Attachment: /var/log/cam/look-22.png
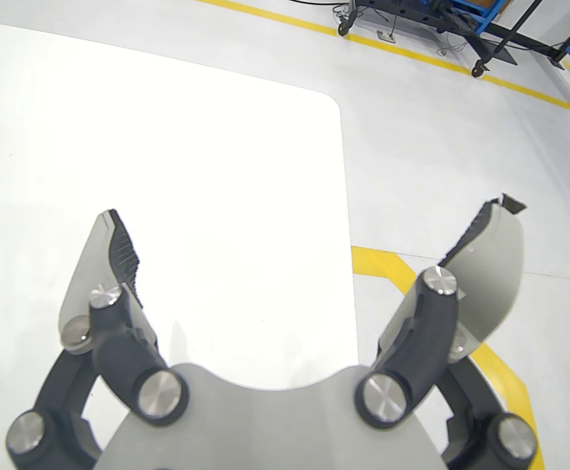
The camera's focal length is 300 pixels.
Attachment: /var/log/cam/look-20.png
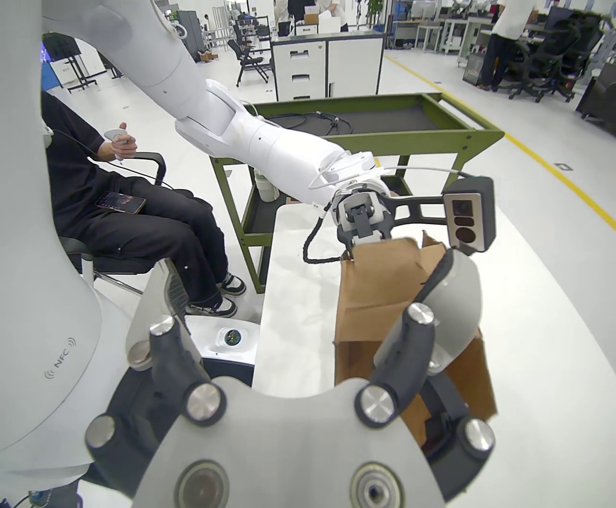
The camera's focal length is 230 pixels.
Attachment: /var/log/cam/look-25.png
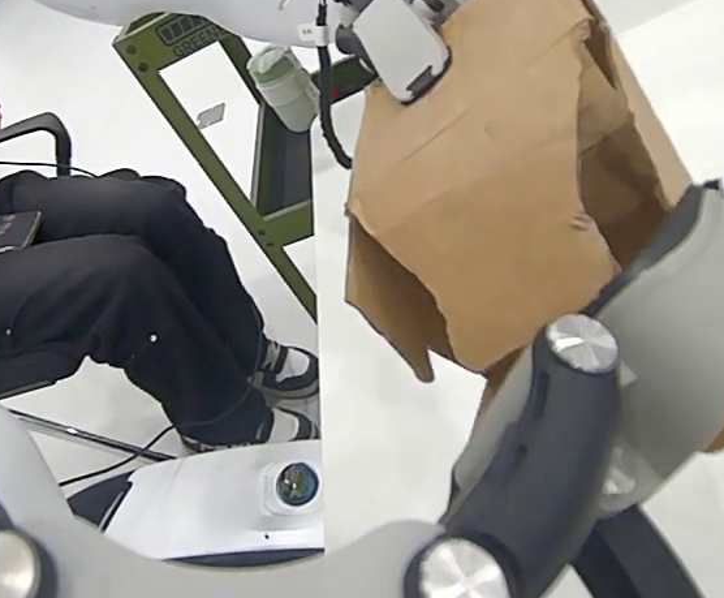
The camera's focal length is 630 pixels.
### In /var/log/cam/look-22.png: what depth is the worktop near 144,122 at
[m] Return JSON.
{"answer_m": 0.3}

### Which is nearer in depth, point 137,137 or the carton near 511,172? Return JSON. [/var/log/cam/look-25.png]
{"answer": "carton near 511,172"}

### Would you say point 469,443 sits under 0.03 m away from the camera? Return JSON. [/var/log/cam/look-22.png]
{"answer": false}

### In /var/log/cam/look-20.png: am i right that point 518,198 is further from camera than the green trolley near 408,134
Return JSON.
{"answer": true}

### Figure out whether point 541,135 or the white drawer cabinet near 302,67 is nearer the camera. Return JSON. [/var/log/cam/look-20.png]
{"answer": "white drawer cabinet near 302,67"}

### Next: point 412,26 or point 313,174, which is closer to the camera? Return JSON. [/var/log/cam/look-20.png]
{"answer": "point 313,174"}

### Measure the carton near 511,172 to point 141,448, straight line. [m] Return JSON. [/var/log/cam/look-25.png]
{"answer_m": 1.1}

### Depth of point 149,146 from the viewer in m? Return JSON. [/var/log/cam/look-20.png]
{"answer_m": 2.3}

